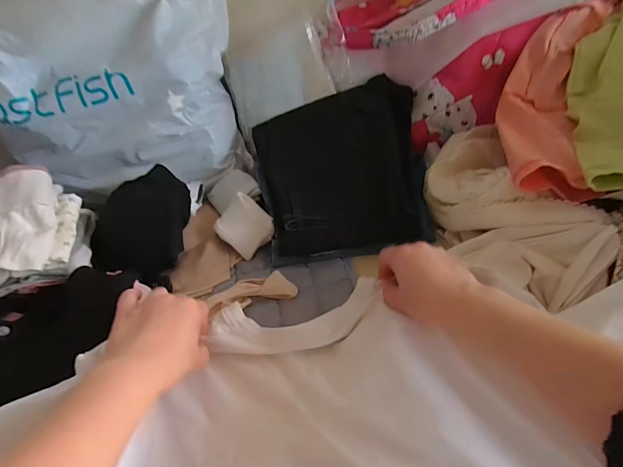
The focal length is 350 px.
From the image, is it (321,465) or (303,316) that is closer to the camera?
(321,465)

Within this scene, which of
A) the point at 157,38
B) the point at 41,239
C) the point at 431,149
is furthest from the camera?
the point at 431,149

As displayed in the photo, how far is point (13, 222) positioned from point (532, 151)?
0.633 metres

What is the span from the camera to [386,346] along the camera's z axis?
0.363m

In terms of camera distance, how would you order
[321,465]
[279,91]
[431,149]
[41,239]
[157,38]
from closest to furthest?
1. [321,465]
2. [41,239]
3. [157,38]
4. [431,149]
5. [279,91]

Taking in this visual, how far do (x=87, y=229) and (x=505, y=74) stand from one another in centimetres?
64.8

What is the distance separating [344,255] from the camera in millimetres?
473

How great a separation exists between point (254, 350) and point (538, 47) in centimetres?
56.6

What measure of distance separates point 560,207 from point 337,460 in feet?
1.183

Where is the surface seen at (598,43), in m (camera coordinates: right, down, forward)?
(0.406, -0.269, 0.501)

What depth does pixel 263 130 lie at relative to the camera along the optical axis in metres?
0.587

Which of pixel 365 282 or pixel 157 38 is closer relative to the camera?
pixel 365 282

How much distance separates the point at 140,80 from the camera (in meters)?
0.496

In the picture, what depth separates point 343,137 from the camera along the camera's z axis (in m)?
0.538

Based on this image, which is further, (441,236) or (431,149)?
(431,149)

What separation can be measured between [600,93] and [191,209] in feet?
1.884

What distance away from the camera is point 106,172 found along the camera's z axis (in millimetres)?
547

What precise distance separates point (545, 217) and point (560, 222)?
0.016m

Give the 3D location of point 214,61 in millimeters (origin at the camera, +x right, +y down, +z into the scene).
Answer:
(-159, -283, 582)

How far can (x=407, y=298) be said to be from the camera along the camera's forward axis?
1.162 feet

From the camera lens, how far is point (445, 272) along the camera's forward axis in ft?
1.096

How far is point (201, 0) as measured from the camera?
1.710 ft

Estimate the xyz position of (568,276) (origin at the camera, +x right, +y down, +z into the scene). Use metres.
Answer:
(0.268, 0.045, 0.369)
